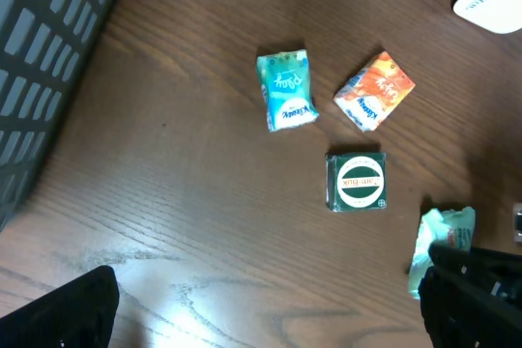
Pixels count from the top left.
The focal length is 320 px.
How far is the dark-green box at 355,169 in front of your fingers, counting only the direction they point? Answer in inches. About 9.4 inches.
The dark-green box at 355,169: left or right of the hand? Right.
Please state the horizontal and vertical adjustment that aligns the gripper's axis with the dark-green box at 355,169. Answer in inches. Right: 3.8 inches, down: 2.9 inches.
